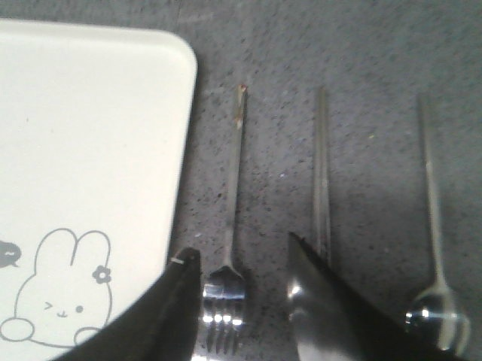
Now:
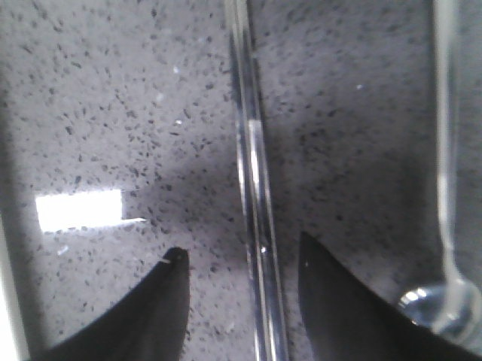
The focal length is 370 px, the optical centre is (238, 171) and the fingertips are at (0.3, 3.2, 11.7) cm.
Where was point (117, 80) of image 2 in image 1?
[253, 150]
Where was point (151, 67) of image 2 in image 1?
[272, 147]
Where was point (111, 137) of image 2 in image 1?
[243, 176]
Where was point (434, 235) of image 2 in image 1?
[432, 266]
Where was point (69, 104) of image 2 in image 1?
[225, 157]
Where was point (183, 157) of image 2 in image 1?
[280, 194]
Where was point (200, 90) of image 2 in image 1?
[296, 162]
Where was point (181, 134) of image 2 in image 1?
[281, 182]
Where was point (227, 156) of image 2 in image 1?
[306, 197]
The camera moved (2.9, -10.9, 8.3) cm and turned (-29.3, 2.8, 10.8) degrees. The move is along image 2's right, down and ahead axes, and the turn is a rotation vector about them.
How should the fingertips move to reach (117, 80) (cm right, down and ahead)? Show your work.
Same point in image 1: (253, 150)
Lens distortion: small
With the camera's turn undone = (253, 150) rotated by (29.3, -2.8, -10.8) degrees = (210, -65)
Disparity in y = -65 − 80 = -145 px
Pixels from centre = -65 − 171 = -236 px
Depth = (focal length × move down − pixels from centre × move ahead) / disparity = (370 × (-10.9) − (-236) × 8.3) / (-145) = (-4033 − (-1958.8)) / (-145) = -2074.2 / (-145) = 14.3 cm
Right of the camera = (x − centre x) × depth / focal length = (117 − 238) × 14.3 / 370 = -4.7 cm
Down from the camera = (y − centre y) × depth / focal length = (80 − 171) × 14.3 / 370 = -3.5 cm
From the fingertips = (right, down, depth) − fingertips = (-4.7, -3.5, 14.3) − (0.3, 3.2, 11.7) = (-5.0, -6.7, 2.6) cm
Between the fingers? no
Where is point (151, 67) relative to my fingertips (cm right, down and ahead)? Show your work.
Same point in image 1: (272, 147)
Lens distortion: small
With the camera's turn undone = (272, 147) rotated by (29.3, -2.8, -10.8) degrees = (232, -74)
Disparity in y = -74 − 67 = -141 px
Pixels from centre = -74 − 171 = -245 px
Depth = (focal length × move down − pixels from centre × move ahead) / disparity = (370 × (-10.9) − (-245) × 8.3) / (-141) = (-4033 − (-2033.5)) / (-141) = -1999.5 / (-141) = 14.2 cm
Right of the camera = (x − centre x) × depth / focal length = (151 − 238) × 14.2 / 370 = -3.3 cm
Down from the camera = (y − centre y) × depth / focal length = (67 − 171) × 14.2 / 370 = -4.0 cm
From the fingertips = (right, down, depth) − fingertips = (-3.3, -4.0, 14.2) − (0.3, 3.2, 11.7) = (-3.6, -7.2, 2.5) cm
Between the fingers? no
